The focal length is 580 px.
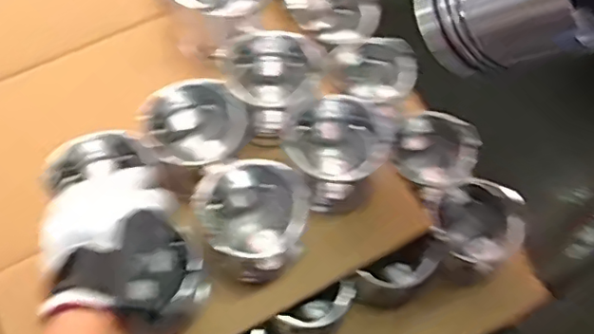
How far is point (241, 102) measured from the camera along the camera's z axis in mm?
532

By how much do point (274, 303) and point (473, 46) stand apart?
0.297 metres

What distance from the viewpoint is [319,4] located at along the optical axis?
2.463 feet

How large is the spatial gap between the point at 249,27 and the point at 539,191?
125.8 centimetres

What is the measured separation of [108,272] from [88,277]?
0.044 ft

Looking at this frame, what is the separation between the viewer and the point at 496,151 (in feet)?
5.346

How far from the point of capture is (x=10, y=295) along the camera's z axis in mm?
529

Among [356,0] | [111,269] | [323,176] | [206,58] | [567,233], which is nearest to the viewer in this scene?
[111,269]

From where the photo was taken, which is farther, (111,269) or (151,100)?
(151,100)

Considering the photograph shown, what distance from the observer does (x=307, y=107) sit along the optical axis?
544 millimetres

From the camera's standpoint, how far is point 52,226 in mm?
415

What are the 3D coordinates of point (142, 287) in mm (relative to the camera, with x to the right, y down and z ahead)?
(-96, 74, 350)

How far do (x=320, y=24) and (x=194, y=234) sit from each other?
14.86 inches

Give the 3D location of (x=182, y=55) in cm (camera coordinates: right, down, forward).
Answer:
(-12.7, -12.4, 63.8)

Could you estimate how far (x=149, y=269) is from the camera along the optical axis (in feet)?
1.191

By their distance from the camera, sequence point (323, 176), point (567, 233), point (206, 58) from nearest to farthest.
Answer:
point (323, 176) → point (206, 58) → point (567, 233)

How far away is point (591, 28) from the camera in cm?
33.4

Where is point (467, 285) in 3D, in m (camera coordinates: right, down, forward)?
(0.189, 0.132, 0.648)

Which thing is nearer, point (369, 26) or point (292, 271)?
point (292, 271)

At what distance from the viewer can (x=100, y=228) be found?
1.331 feet

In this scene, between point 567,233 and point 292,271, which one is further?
point 567,233

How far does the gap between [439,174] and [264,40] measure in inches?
9.15

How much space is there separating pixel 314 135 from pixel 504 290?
275 mm
